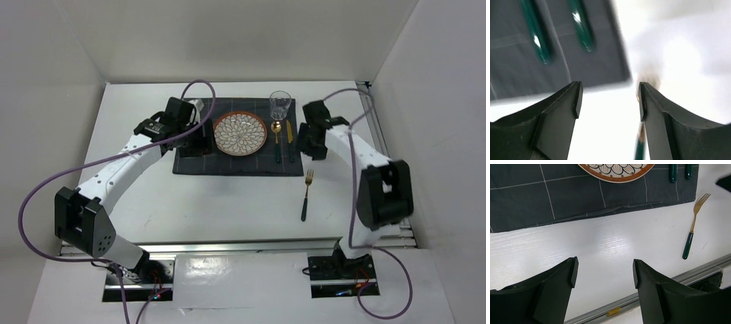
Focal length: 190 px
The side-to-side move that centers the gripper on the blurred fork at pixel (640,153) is 0.040 m to the right.
